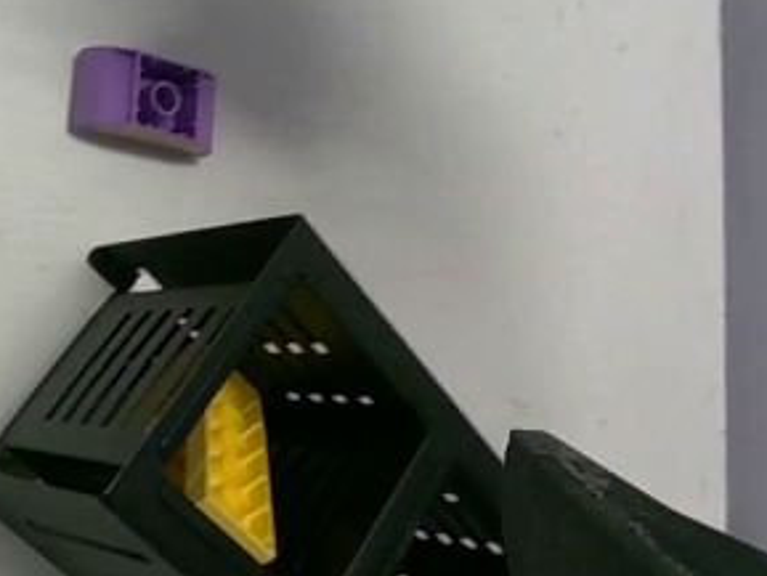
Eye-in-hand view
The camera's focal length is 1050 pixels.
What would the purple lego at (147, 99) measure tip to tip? 5.9 centimetres, roughly.
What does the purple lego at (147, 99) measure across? That'd be about 3.7 centimetres.
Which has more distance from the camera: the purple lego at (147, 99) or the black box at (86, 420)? The purple lego lies farther out.
